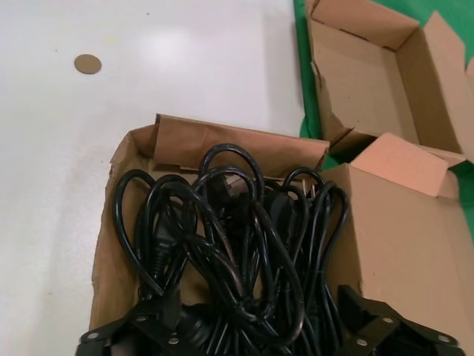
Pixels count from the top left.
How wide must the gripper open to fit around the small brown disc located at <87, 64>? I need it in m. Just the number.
0.027
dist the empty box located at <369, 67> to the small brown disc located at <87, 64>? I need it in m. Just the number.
0.400
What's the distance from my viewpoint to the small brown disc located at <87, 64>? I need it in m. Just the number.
0.307
